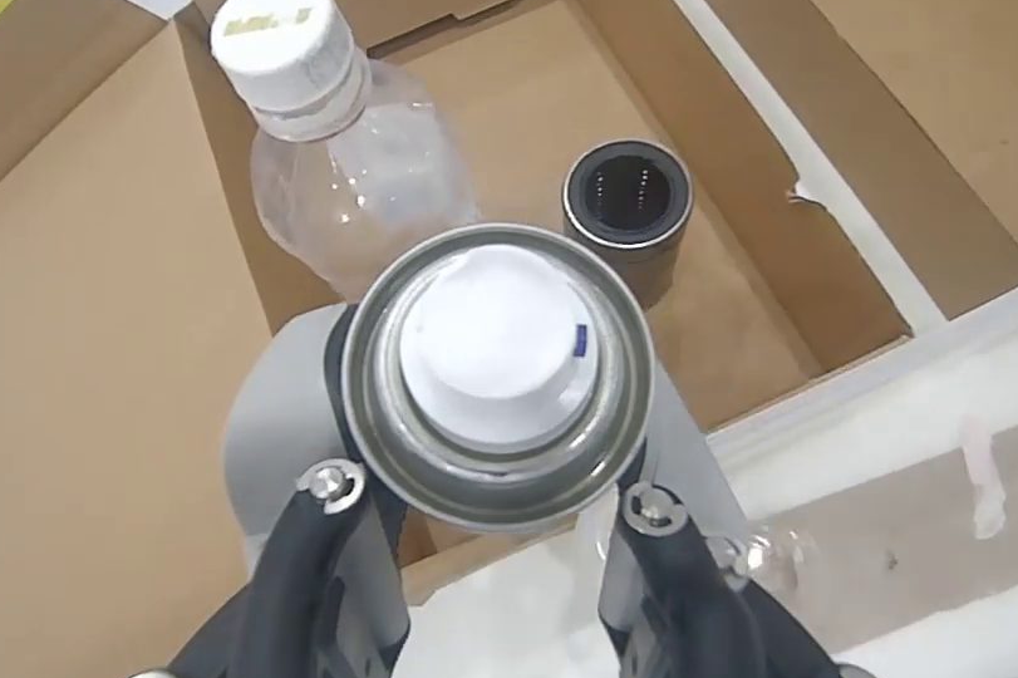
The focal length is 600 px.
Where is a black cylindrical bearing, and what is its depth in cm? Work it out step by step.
Position in the image: (629, 196)
Edge pixels: (582, 155), (677, 248)
Span in pixels = sqrt((677 - 582)**2 + (248 - 155)**2) = 133 px
True span ~ 5.5 cm
Depth = focal length * true span / span in pixels = 600 * 5.5 / 133 = 24.8 cm
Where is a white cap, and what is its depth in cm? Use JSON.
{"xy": [497, 388], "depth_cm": 8.4}
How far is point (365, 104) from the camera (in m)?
0.160
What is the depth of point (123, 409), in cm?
26.4
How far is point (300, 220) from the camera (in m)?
0.171
